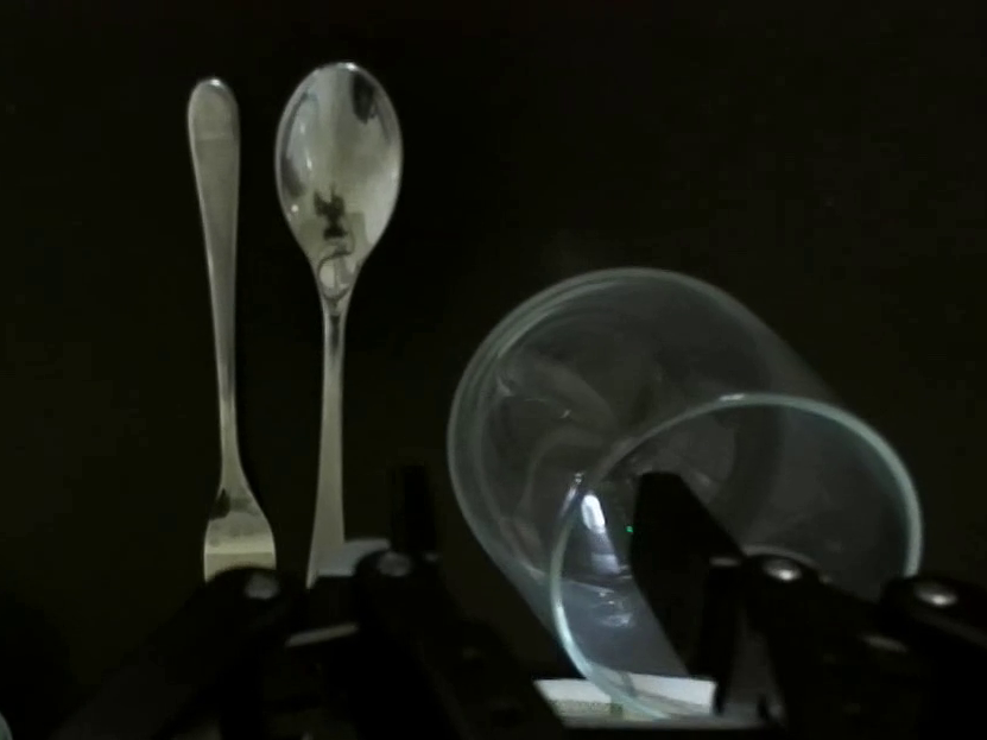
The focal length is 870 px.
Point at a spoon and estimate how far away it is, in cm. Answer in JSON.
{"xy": [337, 128], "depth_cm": 21.4}
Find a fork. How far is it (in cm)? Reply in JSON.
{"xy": [238, 538], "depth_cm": 27.3}
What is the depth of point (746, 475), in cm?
22.0
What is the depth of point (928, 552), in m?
0.29
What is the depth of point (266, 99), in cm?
23.1
